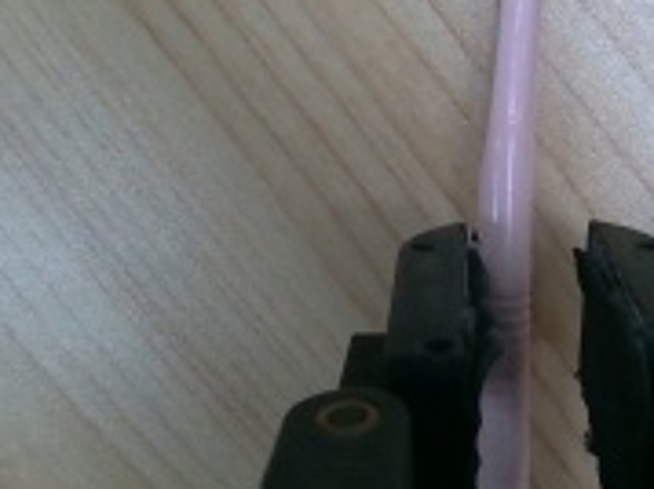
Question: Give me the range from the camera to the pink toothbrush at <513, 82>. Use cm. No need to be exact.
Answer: about 11 cm

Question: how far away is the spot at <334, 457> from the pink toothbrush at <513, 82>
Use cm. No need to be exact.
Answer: about 7 cm

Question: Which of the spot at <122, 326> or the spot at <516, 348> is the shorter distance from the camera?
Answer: the spot at <516, 348>

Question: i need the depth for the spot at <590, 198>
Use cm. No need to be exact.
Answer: about 11 cm

